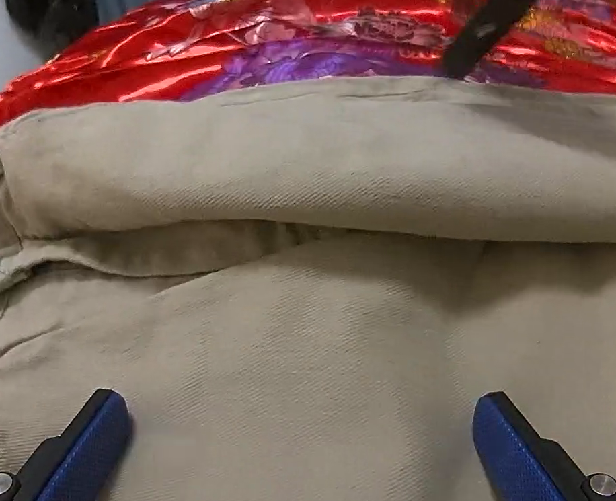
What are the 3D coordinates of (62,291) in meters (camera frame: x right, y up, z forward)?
(-0.095, -0.015, 0.140)

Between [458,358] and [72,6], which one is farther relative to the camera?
[72,6]

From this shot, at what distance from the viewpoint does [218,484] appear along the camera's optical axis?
0.09m

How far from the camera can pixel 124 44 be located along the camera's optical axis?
1.129 ft

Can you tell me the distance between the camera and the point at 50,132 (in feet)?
0.49

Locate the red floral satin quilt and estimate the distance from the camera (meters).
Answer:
[337, 15], 0.378 meters

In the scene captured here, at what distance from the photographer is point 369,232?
135 millimetres

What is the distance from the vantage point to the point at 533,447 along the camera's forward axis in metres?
0.07

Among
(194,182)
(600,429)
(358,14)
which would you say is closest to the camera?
(600,429)

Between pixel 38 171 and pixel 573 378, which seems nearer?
pixel 573 378

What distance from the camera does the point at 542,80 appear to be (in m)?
0.26

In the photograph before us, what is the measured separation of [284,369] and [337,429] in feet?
0.07

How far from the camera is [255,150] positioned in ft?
0.45

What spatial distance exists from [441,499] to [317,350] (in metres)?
0.05

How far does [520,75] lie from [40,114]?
30.6 cm

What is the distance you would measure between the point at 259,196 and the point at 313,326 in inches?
1.67

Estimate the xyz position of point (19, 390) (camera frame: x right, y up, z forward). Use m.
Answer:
(-0.094, -0.044, 0.106)

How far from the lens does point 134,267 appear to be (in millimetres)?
143
